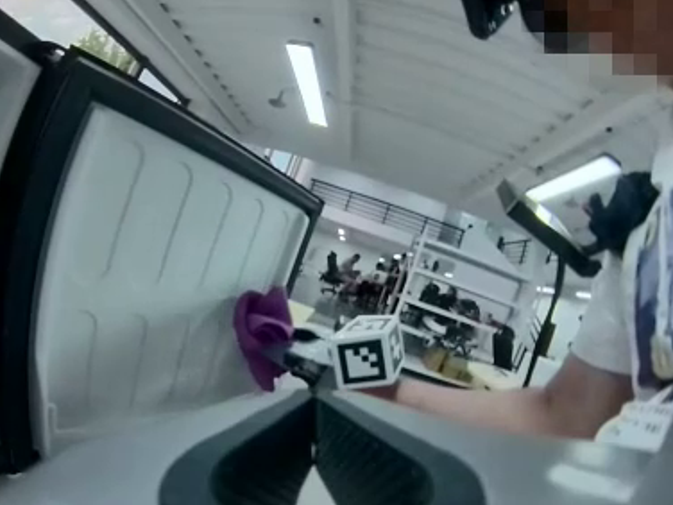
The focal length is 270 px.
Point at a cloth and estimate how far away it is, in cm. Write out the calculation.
Pixel: (260, 337)
Opposite edges: (239, 345), (295, 332)
Span in pixels = √((295 − 239)² + (345 − 332)²) = 57 px
Physical span ≈ 7.7 cm
Depth = focal length × physical span ÷ span in pixels = 270 × 7.7 ÷ 57 = 36.5 cm
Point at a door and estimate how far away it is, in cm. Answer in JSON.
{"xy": [161, 280], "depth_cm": 27.1}
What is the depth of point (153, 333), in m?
0.281
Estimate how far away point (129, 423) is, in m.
0.280
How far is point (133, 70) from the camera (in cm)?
217.8
